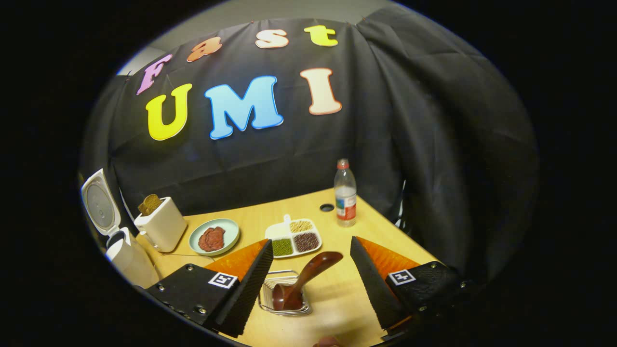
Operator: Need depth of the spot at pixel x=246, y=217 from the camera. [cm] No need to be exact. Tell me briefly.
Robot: 56 centimeters or so.
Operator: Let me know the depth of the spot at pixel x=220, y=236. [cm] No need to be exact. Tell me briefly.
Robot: Depth: 43 centimeters.
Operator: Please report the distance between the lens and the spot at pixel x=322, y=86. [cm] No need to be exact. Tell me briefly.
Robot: It's 65 centimeters away.
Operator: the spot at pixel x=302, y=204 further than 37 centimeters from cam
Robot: Yes.
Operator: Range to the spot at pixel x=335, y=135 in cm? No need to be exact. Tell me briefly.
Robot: Roughly 74 centimeters from the viewpoint.
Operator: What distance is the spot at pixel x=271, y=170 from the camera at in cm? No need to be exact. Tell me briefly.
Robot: Roughly 73 centimeters.
